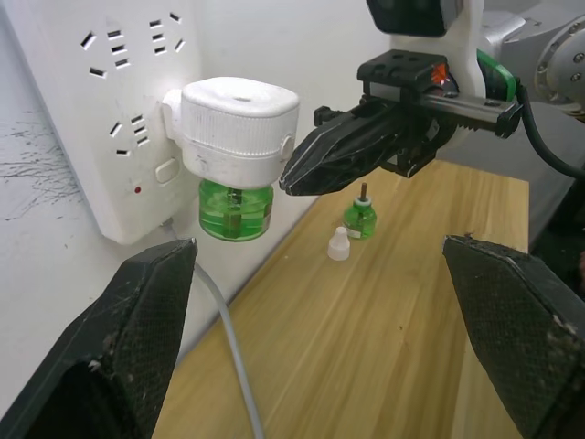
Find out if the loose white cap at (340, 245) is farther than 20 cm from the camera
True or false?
true
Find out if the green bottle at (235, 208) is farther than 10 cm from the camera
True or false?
true
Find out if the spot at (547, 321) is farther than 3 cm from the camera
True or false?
true
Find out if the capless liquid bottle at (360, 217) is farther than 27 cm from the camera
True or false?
true
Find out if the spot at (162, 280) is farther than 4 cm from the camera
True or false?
true
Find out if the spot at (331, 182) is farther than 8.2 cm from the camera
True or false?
true
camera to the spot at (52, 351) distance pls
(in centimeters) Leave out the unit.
6.0
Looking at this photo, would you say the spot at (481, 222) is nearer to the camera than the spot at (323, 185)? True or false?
false
